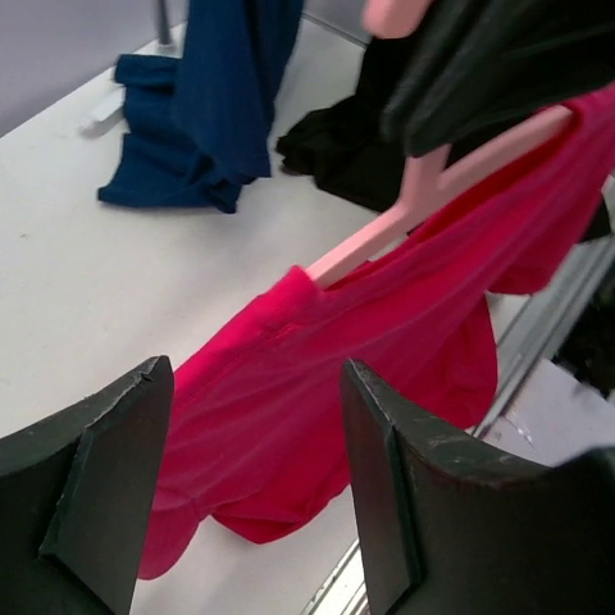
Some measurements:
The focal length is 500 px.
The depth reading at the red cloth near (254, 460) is 33.1 cm.
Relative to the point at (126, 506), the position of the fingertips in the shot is higher.
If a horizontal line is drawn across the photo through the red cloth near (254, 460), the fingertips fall above it.
